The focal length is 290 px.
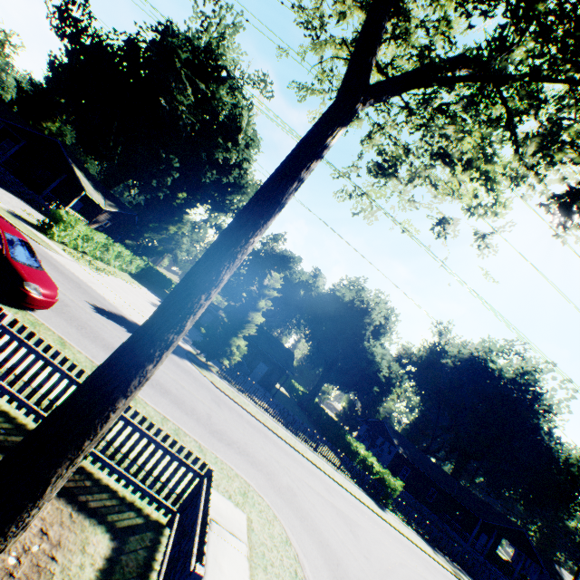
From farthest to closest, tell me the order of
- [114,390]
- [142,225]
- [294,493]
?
[142,225], [294,493], [114,390]

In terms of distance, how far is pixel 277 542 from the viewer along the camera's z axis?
7.81 meters

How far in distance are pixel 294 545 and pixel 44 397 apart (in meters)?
7.66

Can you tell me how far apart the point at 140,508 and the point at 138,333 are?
13.4ft

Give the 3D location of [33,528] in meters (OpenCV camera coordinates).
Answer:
(-3.52, 3.28, 3.99)

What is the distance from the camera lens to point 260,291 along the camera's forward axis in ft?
74.7

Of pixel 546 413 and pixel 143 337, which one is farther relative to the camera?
pixel 546 413

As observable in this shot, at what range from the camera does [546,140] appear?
4750 millimetres

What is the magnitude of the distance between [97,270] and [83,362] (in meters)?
18.0

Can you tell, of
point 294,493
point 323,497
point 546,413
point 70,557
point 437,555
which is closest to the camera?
point 70,557

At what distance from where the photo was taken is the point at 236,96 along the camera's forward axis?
4122cm

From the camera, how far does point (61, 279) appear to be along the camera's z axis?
1465cm

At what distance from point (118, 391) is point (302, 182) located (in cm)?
414

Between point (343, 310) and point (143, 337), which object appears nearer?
point (143, 337)

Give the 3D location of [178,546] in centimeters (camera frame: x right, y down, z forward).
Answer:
(-182, 417, 472)

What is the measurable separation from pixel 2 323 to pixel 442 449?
9216 cm

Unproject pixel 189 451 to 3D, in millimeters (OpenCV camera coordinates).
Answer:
(-2065, 3336, 5980)

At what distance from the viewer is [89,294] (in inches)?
625

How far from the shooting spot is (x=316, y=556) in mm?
8812

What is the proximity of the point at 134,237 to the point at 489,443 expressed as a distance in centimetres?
6894

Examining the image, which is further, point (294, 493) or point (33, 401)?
point (294, 493)

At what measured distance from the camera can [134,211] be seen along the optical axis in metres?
41.2

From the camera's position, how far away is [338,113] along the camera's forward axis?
16.6 feet
